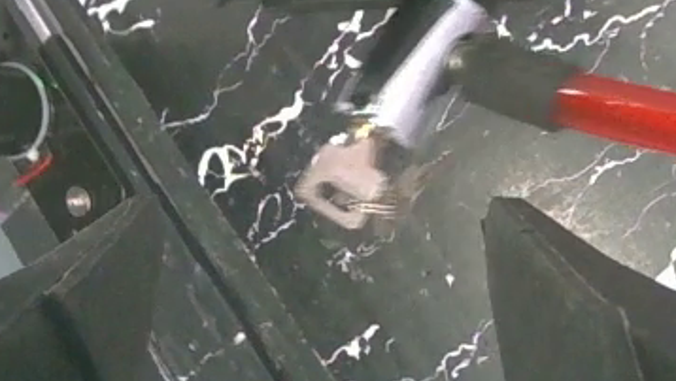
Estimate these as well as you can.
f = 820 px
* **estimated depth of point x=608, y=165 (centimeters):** 40.3
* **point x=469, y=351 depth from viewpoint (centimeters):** 44.9
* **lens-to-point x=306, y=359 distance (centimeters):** 49.6
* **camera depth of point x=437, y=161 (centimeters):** 44.2
